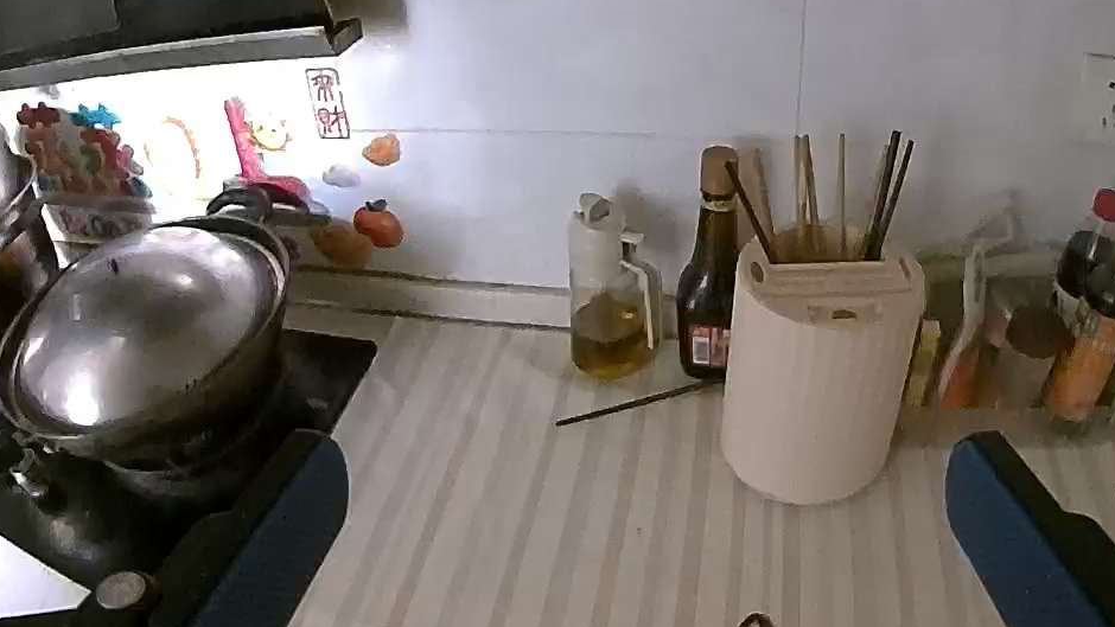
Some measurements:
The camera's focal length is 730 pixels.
Would pulling the lidded wok toward the dark sauce bottle at (709, 282) mean dragging it to the left in the image? Answer in JSON.
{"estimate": "no"}

Using pixel coordinates with the origin at the top-left corner, does the lidded wok have a larger x value than the dark sauce bottle at (709, 282)? Answer in JSON.
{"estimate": "no"}

Does the cream utensil holder at (814, 372) come after or before the image centre in a right-to-left scan? Answer in JSON.
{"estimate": "before"}

For someone standing behind the camera and looking the same way, is the cream utensil holder at (814, 372) to their left or right? Answer in JSON.
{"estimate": "right"}

